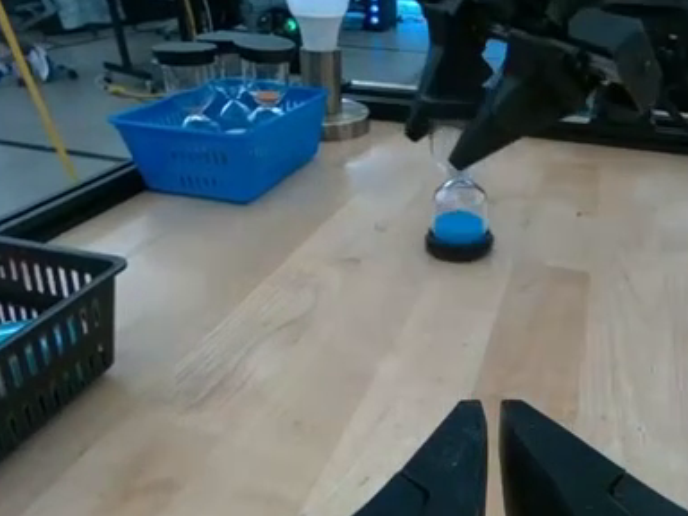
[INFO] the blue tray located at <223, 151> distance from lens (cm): 41
